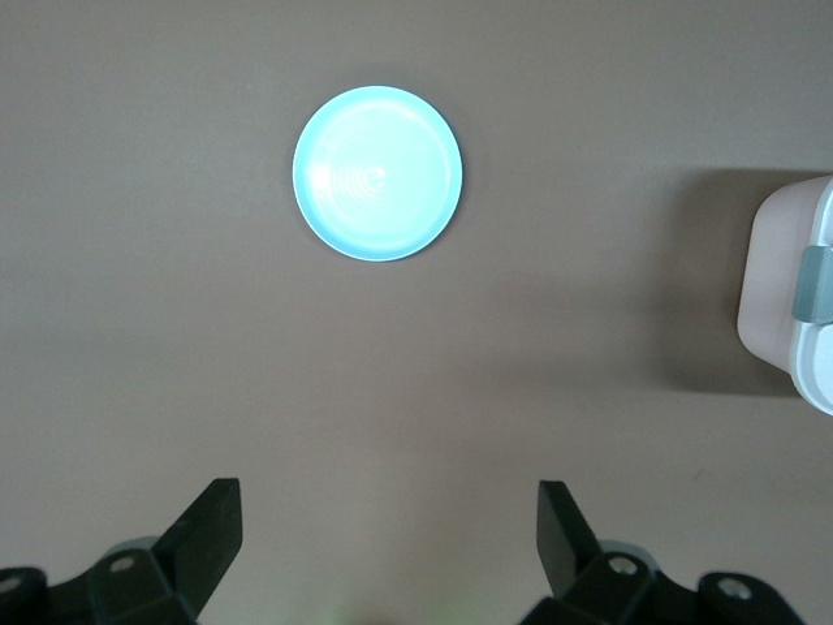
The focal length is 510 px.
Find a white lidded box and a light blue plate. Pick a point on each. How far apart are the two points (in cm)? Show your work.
White lidded box: at (794, 292), depth ~ 46.3 cm
Light blue plate: at (376, 175), depth ~ 56.0 cm
Gap in the image plane ~ 41.8 cm
Depth gap = 56.0 - 46.3 = 9.7 cm
Straight-line distance = sqrt(gap in the image plane**2 + depth gap**2) = sqrt(41.8**2 + 9.7**2) = 42.9 cm
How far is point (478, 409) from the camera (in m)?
0.612
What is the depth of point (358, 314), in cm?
59.5
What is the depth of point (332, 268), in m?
0.587
